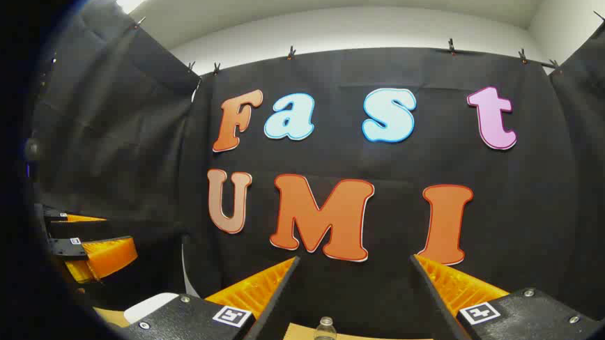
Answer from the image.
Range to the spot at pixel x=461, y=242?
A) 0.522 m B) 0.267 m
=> A
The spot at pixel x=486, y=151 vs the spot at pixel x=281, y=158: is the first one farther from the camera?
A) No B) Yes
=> A
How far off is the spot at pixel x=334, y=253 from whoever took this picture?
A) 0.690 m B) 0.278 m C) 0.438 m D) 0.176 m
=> A
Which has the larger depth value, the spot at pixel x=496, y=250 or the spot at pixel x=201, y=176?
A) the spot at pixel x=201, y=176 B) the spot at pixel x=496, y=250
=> A
